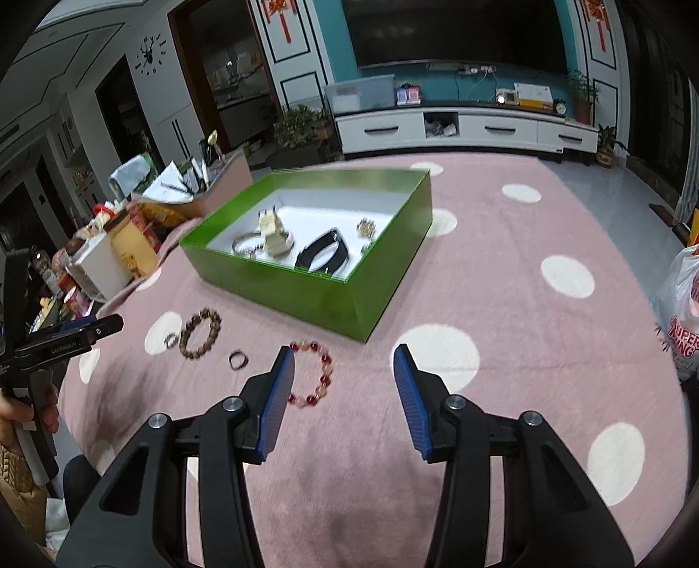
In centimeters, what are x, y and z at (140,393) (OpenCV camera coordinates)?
(-23.9, 12.9, 22.6)

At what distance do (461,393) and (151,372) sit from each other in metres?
0.328

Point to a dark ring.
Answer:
(238, 361)

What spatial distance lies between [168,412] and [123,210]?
0.387 metres

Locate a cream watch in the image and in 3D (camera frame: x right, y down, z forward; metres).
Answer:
[273,230], at (-0.085, -0.064, 0.308)

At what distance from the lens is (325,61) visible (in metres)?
1.532

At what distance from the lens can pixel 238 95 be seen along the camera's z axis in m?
3.162

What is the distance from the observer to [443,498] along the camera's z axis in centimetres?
4.2

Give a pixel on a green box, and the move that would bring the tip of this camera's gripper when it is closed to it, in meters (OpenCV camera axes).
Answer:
(315, 302), offset (-0.026, -0.021, 0.090)

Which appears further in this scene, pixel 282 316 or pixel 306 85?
pixel 306 85

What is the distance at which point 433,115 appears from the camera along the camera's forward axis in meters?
1.523

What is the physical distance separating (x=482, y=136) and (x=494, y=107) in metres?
0.241

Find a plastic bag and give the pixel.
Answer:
(682, 306)

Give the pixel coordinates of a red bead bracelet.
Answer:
[313,374]

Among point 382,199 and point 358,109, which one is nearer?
point 382,199

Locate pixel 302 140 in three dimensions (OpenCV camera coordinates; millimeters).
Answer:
(-329, -1093, 1834)

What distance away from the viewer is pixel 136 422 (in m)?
0.198

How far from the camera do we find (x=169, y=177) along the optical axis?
1.721 ft

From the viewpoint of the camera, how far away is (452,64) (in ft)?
4.437

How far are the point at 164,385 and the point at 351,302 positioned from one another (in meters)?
0.229

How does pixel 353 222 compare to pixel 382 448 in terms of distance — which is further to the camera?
pixel 353 222

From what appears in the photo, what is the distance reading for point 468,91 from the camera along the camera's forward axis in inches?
58.36

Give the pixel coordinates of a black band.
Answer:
(323, 254)
